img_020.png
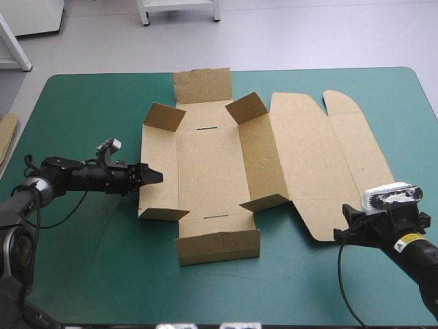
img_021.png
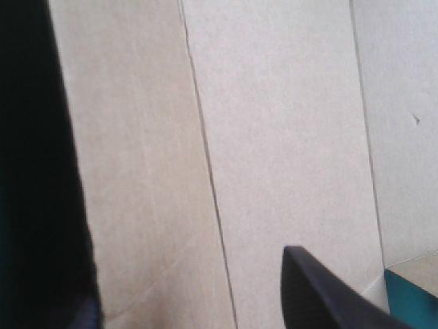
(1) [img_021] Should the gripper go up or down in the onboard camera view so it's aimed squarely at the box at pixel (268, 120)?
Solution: up
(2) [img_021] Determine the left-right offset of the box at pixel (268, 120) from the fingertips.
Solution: right: 0.038 metres
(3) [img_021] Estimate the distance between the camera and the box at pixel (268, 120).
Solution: 0.223 metres
